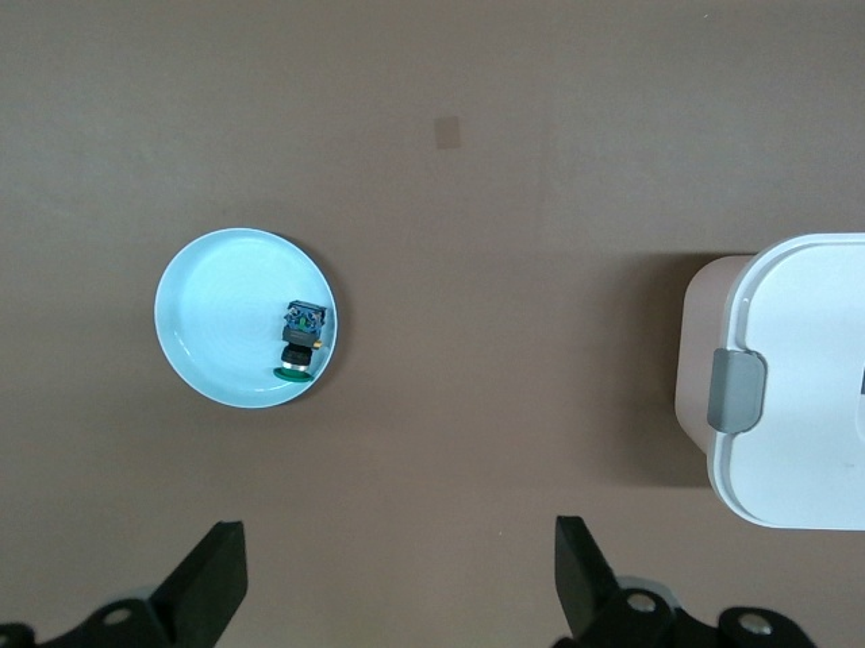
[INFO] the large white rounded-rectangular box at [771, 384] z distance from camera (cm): 39
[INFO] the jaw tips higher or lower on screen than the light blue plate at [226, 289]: lower
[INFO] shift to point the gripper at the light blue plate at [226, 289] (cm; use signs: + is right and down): (-21, -7)
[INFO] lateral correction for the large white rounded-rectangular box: right
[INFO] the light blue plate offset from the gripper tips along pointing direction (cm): 38
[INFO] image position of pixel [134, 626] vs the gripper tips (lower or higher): lower
